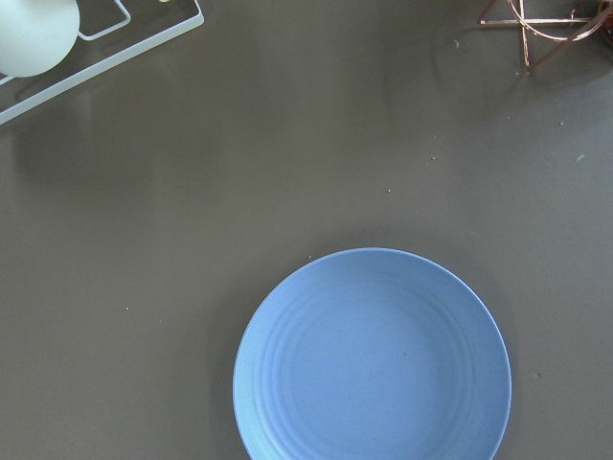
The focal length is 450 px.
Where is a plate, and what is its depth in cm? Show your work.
Pixel: (371, 356)
Endpoints: (238, 354), (506, 354)
Span in pixels = 506 - 238 = 268 px
Real span: about 22.0 cm
Distance from the camera = focal length * real span / span in pixels = 450 * 22.0 / 268 = 36.9 cm
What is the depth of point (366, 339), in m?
0.38
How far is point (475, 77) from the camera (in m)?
0.39
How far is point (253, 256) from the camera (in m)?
0.38
